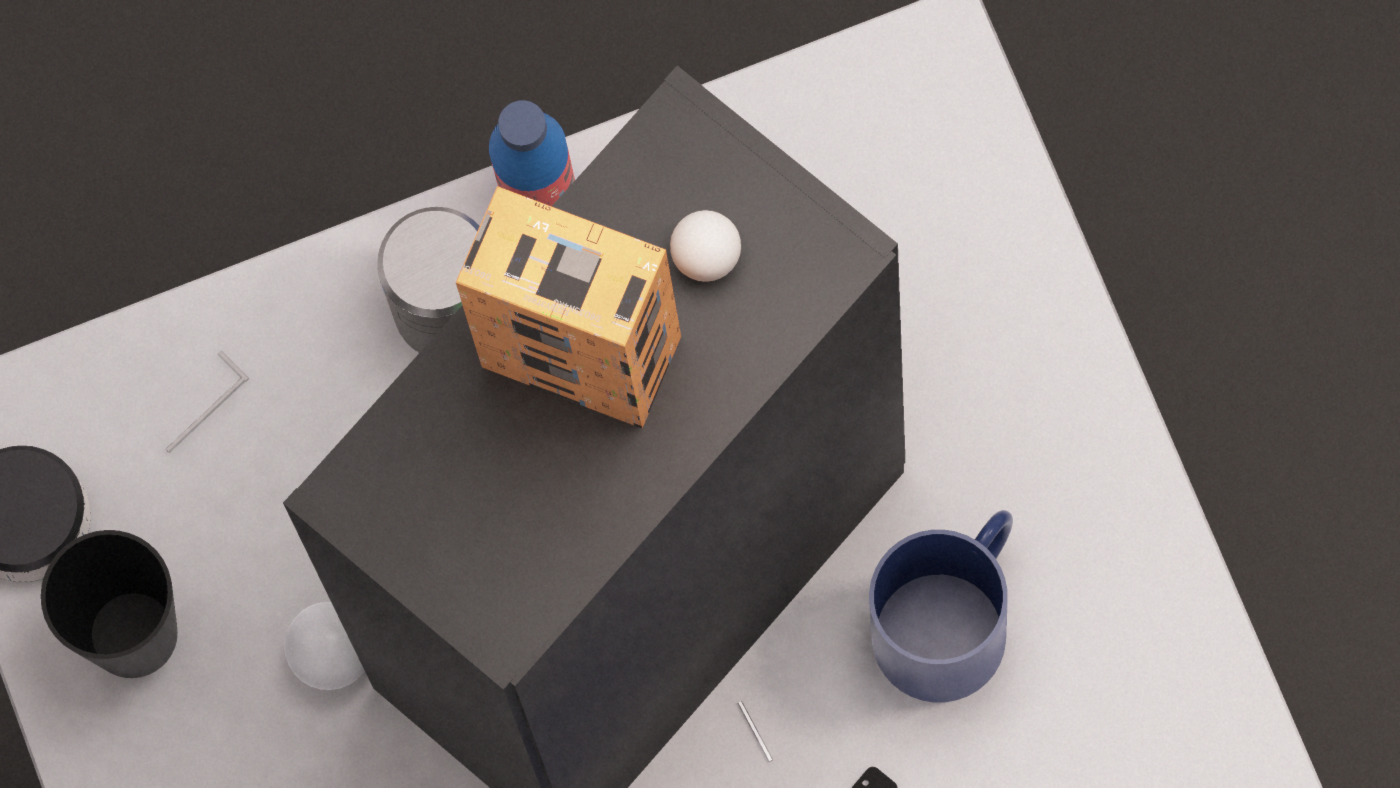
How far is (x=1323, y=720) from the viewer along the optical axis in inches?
167.47

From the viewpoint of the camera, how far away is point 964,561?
11.169 ft

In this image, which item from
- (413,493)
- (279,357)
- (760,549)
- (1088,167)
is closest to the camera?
(413,493)

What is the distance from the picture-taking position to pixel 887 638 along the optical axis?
10.936ft

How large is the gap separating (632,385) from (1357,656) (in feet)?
4.88

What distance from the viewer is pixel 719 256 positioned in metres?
2.98

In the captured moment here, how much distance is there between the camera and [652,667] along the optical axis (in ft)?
10.61

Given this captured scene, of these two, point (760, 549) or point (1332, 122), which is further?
point (1332, 122)

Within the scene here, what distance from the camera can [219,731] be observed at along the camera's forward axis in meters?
3.45

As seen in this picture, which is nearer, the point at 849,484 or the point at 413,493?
the point at 413,493

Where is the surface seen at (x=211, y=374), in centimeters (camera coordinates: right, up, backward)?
(-32.2, 1.3, -351.7)

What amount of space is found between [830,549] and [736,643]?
96 millimetres

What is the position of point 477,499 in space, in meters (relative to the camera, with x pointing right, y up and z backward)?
(-0.124, -0.059, -2.986)

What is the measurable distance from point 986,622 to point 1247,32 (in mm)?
1098

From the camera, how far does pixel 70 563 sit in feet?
11.12

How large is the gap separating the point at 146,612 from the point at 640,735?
35.3 cm

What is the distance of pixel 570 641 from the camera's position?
2996mm
